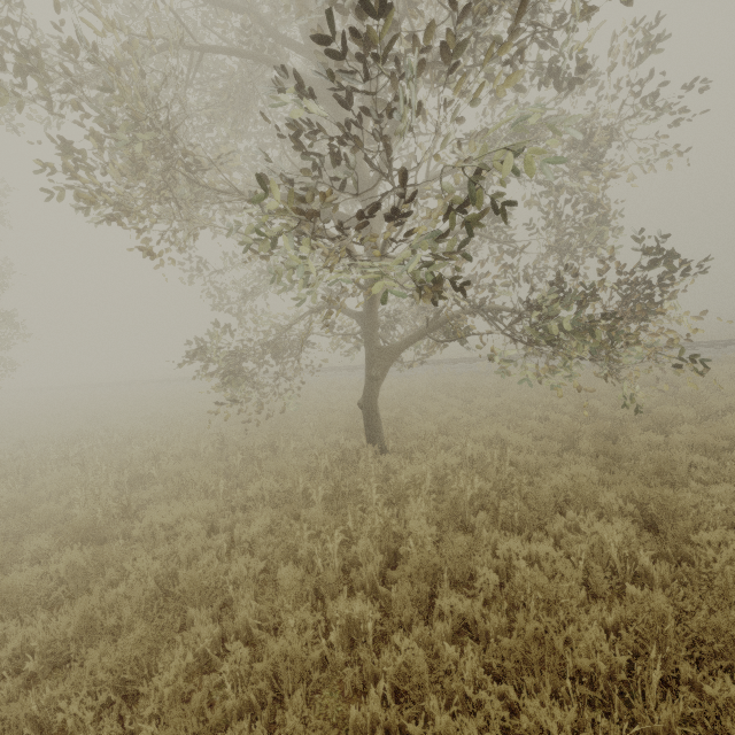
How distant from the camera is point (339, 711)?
3.34 meters

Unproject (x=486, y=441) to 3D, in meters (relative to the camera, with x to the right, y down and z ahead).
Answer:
(2.92, 1.82, 9.02)

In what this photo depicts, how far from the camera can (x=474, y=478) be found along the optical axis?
6.42 metres

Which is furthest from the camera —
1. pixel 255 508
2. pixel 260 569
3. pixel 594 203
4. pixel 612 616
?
pixel 594 203

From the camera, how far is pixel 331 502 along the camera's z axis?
23.7ft

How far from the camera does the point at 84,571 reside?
17.3ft

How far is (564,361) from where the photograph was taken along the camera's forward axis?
763 centimetres

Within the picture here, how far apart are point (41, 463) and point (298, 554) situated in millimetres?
10283

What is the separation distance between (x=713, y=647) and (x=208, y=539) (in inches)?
244

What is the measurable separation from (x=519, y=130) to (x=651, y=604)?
4.24 m

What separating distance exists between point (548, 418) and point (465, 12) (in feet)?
33.8

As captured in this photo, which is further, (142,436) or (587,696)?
(142,436)

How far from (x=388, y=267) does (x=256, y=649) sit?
14.7 feet

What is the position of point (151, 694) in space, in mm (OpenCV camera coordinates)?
(-1963, 2962, 3332)

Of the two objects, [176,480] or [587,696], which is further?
[176,480]

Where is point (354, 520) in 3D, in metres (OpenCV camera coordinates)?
(-0.20, 2.33, 5.57)

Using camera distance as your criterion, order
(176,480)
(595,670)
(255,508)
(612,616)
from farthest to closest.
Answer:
1. (176,480)
2. (255,508)
3. (612,616)
4. (595,670)

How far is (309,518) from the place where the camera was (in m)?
6.27

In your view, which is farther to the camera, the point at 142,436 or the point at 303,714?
the point at 142,436

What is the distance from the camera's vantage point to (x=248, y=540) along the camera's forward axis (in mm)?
5809

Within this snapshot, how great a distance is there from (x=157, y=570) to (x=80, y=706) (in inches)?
80.2

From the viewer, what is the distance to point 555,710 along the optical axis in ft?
8.79

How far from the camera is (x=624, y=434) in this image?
832 centimetres
